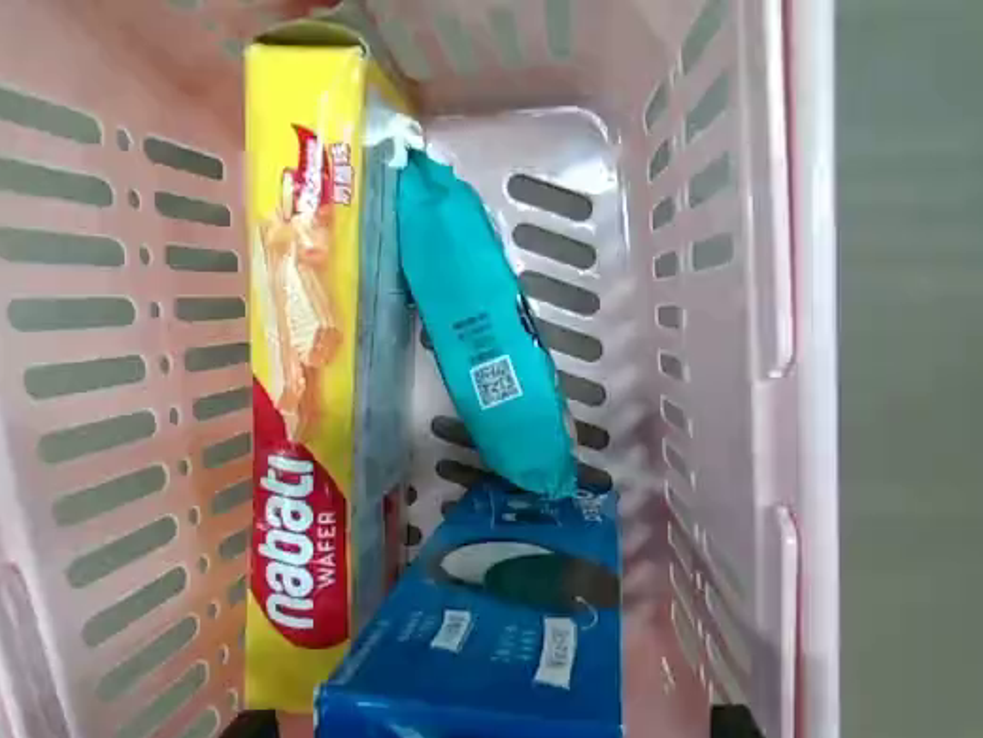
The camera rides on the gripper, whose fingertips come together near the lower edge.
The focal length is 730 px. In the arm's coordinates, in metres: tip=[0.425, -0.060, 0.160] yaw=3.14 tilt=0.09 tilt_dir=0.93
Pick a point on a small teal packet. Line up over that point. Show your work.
Small teal packet: pixel (495, 363)
Where the gripper would land: (502, 712)
Error right in the image ~ -0.013 m
Error up in the image ~ 0.068 m
Image right, in the arm's axes = (cos(yaw), sin(yaw)) = (cos(3.14), sin(3.14)) = (-1.000, 0.002)
Image up, in the arm's axes = (-sin(yaw), cos(yaw)) = (-0.002, -1.000)
Move = error right * image right + error up * image up = -0.013 * (-1.000, 0.002) + 0.068 * (-0.002, -1.000) = (0.013, -0.068) m
Target = tip + move = (0.425, -0.060) + (0.013, -0.068) = (0.438, -0.128) m
Distance to move = sqrt(0.013**2 + (-0.068)**2) = 0.069 m
Lined up before moving (within 0.02 m)? 0.069 >= 0.02, so no
